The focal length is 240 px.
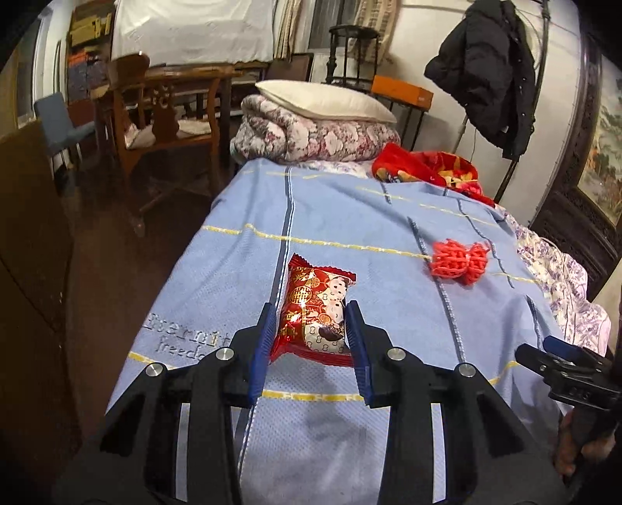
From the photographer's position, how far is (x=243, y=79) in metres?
2.325

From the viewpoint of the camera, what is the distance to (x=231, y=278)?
201 millimetres

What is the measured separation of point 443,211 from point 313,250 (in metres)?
0.259

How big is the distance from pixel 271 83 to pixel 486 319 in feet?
3.826

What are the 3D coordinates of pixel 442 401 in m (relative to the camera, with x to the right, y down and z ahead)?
(0.045, 0.052, 0.061)

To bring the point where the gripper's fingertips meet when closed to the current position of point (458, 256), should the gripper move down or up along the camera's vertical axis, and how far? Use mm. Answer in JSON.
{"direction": "up", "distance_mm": 27}

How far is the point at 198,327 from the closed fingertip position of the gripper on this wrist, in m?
0.094

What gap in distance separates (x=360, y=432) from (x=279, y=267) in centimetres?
15.5

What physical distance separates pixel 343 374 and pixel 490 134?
1.090 m

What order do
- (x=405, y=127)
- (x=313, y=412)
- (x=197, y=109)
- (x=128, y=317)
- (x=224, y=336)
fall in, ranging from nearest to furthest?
1. (x=313, y=412)
2. (x=224, y=336)
3. (x=128, y=317)
4. (x=405, y=127)
5. (x=197, y=109)

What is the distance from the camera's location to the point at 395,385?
0.210ft

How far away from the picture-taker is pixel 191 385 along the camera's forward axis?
0.059 metres

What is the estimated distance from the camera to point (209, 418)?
4.7cm

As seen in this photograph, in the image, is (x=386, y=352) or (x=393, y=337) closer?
(x=386, y=352)

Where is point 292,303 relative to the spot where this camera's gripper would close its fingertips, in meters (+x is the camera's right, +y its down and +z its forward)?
(-0.009, -0.008, -0.013)

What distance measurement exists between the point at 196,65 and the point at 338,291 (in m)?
1.597

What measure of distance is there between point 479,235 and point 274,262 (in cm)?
32.6

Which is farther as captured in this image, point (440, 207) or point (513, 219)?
point (513, 219)

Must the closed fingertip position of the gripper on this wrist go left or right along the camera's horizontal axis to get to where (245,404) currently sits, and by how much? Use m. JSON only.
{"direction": "left", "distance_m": 0.021}

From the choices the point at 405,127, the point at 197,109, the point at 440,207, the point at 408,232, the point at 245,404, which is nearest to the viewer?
the point at 245,404

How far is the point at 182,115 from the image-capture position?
2.142 m

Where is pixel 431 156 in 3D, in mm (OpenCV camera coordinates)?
(527, -411, 913)

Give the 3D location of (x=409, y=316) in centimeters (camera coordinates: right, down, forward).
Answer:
(8.6, 6.0, 19.4)

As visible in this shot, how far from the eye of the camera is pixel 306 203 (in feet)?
1.015

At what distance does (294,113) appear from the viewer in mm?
829

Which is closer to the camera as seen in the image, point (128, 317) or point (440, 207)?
point (440, 207)

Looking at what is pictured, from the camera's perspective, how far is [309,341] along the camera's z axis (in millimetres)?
102
